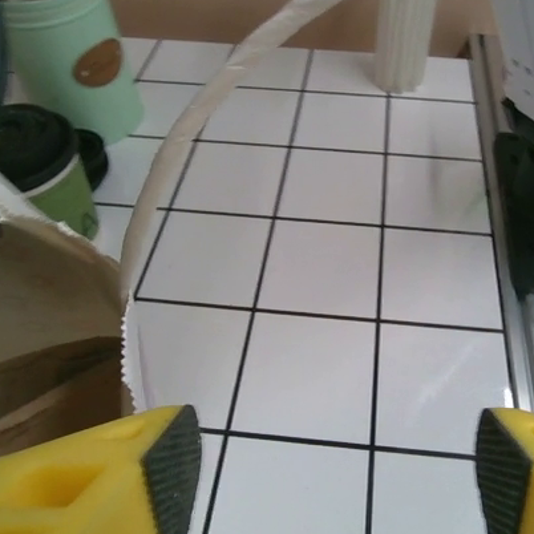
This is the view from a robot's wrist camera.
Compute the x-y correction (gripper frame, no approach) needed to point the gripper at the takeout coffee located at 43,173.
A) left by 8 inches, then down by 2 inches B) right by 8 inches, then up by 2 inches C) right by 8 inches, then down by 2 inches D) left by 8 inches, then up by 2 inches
A)

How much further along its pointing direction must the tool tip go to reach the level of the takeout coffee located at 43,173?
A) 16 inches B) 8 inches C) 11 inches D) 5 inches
C)

